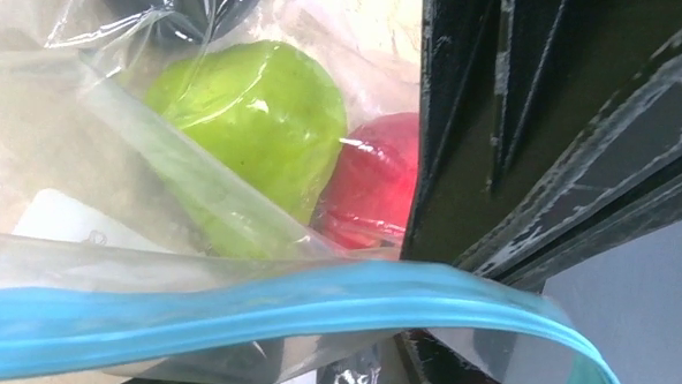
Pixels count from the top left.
toward the green pear, the camera-relative depth direction for the light teal zip strip: farther
The green pear, when compared with the light teal zip strip in the photo, sits on the left.
Since the red apple won't move, the green pear must go to the right in the image to meet it.
toward the red apple, the camera-relative depth direction for the light teal zip strip: farther
Toward the green pear, the red apple must move in the image in this vertical direction: up.
